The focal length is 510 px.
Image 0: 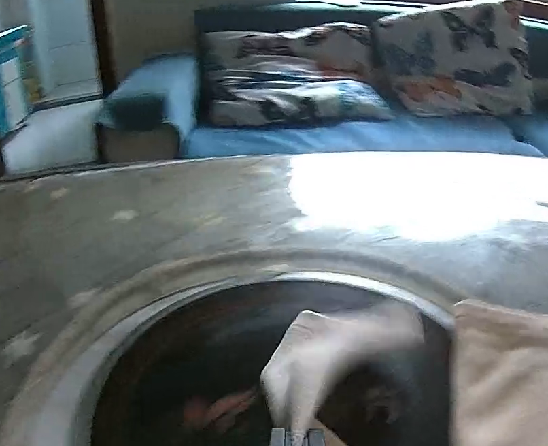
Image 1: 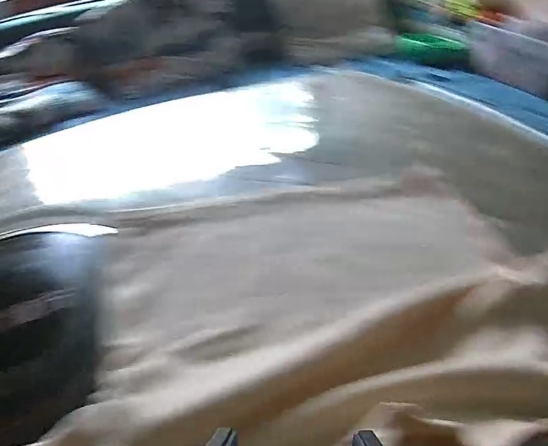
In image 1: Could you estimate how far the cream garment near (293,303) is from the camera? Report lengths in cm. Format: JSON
{"value_cm": 29.2}
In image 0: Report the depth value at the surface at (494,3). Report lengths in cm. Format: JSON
{"value_cm": 163.6}
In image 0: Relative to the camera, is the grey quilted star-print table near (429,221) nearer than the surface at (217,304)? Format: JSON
{"value": false}
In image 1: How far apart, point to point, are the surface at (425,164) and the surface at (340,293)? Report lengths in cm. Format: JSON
{"value_cm": 22.0}
